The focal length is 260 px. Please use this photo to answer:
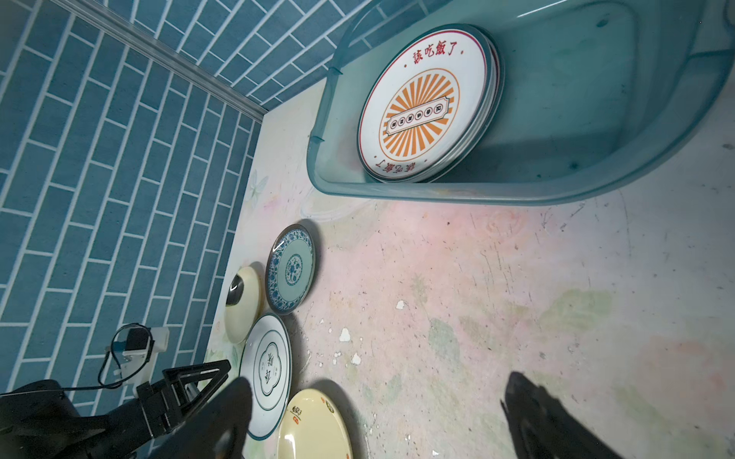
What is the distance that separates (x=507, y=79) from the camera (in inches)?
11.25

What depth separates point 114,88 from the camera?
562 mm

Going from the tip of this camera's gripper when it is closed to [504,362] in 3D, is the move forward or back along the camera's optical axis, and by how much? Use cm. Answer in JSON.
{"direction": "forward", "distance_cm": 13.6}

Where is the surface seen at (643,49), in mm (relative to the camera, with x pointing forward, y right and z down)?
(215, 227, -146)

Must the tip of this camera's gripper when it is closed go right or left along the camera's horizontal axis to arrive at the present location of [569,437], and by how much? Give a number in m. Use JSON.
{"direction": "right", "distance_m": 0.050}

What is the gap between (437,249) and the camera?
29.8 cm

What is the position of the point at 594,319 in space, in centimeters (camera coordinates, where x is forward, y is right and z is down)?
(19.9, 17.3, 5.9)

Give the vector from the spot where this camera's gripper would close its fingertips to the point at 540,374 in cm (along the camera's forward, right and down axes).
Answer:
(11.8, 14.0, 5.4)

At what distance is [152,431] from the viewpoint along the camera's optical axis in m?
0.32

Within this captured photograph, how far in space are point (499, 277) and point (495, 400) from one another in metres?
0.10

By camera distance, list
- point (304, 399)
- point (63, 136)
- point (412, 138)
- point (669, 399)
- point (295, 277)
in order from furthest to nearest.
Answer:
point (63, 136)
point (295, 277)
point (304, 399)
point (412, 138)
point (669, 399)

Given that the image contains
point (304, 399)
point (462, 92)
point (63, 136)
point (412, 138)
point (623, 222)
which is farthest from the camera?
point (63, 136)

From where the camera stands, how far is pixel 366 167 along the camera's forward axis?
1.113 ft

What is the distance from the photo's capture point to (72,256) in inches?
20.71

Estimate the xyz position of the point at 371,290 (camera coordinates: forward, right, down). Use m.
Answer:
(0.348, 0.003, 0.066)

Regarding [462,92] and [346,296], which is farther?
[346,296]

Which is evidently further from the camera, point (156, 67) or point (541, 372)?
point (156, 67)

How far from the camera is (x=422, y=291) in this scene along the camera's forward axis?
0.30m

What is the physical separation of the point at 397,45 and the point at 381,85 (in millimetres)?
120

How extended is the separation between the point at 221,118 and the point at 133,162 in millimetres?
234

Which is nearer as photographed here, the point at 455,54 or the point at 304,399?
the point at 455,54

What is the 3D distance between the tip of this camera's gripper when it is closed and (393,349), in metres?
0.23

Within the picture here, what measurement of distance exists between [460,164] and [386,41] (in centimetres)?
29.3

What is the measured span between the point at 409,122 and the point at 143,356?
450 millimetres

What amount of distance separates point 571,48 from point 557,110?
0.201ft

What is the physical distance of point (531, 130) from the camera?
258mm

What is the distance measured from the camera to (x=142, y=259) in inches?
23.84
